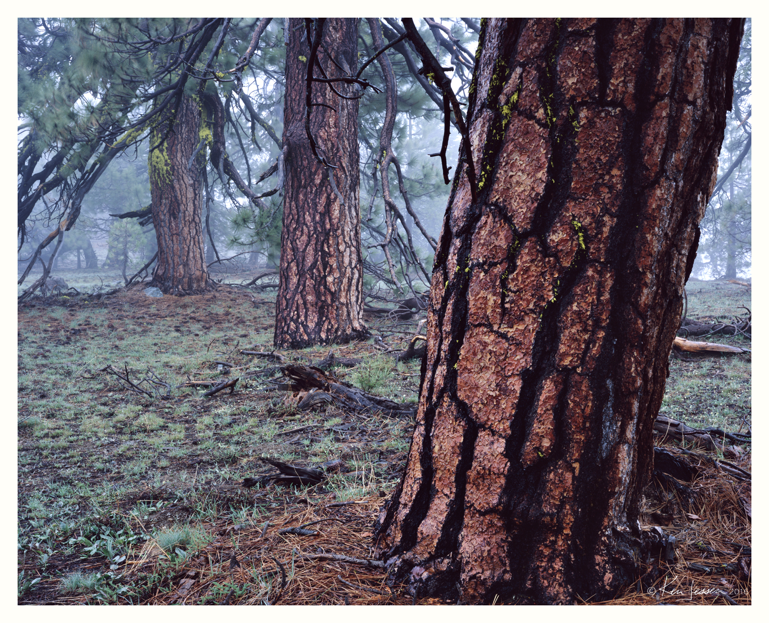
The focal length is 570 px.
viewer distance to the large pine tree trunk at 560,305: 193 cm
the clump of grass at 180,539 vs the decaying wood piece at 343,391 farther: the decaying wood piece
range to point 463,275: 204 cm
